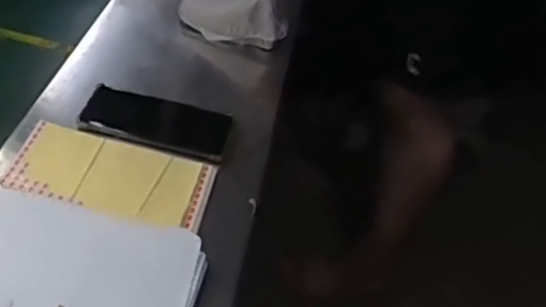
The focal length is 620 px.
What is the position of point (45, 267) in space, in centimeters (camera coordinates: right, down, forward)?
(-19.1, 9.7, 50.2)

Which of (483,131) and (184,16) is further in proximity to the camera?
(483,131)

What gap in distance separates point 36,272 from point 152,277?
3.85 inches

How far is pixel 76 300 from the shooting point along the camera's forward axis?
493mm

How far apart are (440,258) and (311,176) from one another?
14.36 inches

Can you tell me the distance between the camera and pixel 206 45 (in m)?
0.867

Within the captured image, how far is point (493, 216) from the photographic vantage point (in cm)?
162.3

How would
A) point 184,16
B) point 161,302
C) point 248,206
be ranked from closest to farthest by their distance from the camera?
point 161,302 < point 248,206 < point 184,16

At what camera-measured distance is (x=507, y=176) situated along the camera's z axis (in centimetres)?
162.3

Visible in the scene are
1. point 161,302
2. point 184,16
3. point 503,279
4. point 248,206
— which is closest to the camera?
point 161,302

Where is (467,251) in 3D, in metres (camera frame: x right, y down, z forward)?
(0.455, 0.234, 1.624)

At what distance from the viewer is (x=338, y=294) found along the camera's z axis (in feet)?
4.943

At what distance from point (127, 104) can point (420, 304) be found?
1.167 m

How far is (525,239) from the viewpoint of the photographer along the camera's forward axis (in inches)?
61.81

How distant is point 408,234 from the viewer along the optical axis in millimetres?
1658

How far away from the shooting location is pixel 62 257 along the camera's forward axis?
0.510m

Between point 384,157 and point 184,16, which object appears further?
point 384,157

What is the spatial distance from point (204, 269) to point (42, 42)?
0.444 meters

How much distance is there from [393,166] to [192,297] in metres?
1.146

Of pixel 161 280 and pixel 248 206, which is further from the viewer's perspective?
pixel 248 206

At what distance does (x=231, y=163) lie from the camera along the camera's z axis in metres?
0.650

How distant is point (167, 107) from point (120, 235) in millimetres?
195

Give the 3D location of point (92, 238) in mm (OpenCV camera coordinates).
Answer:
(-157, 75, 524)
